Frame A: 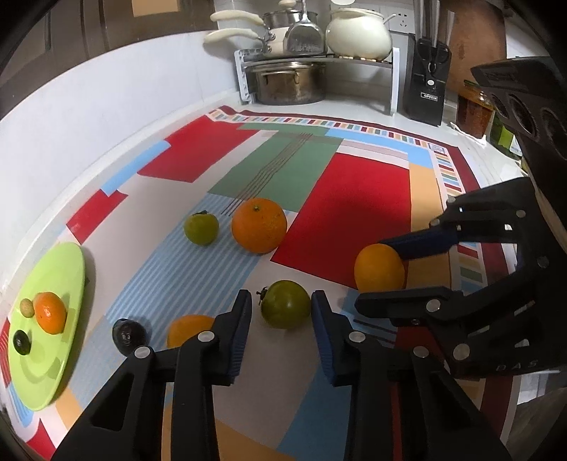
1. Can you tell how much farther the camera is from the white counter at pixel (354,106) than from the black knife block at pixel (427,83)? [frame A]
Around 13.9 cm deeper.
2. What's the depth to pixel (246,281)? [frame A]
Close to 14.8 cm.
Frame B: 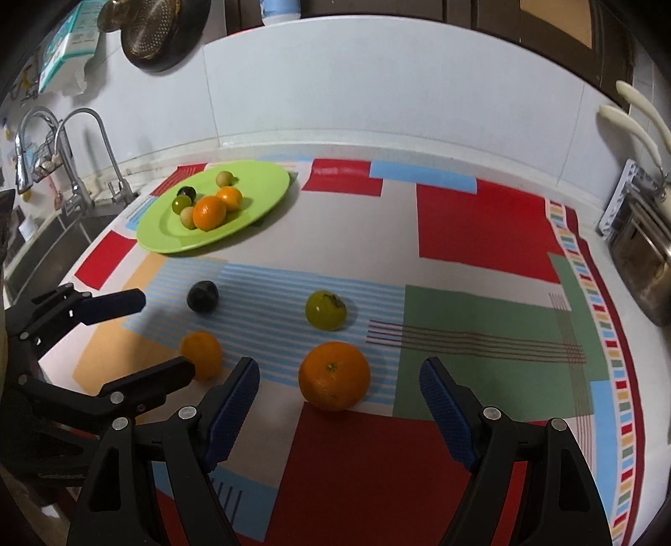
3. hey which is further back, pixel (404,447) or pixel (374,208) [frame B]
That would be pixel (374,208).
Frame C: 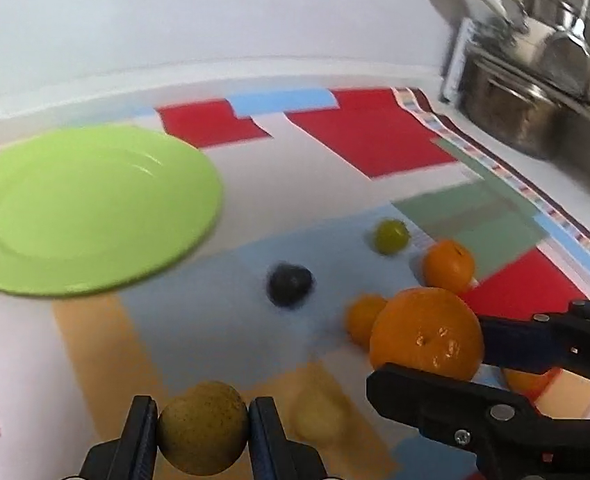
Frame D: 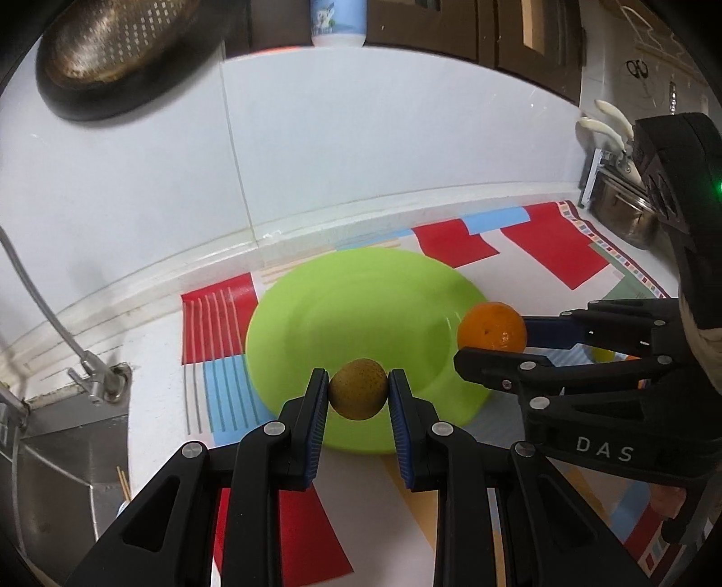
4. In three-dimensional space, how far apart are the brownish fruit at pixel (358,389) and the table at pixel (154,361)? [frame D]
Roughly 24.5 cm in a straight line.
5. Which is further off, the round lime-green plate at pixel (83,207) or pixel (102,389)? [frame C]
The round lime-green plate at pixel (83,207), I'd say.
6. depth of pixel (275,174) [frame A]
I'd say 23.6 cm.
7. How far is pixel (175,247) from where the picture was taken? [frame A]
17.8 cm from the camera.
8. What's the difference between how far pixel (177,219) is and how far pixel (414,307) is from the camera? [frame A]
My estimate is 11.9 cm.
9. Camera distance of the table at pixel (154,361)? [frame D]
Somewhere near 22.7 cm.
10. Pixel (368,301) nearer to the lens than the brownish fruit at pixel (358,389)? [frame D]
Nope.
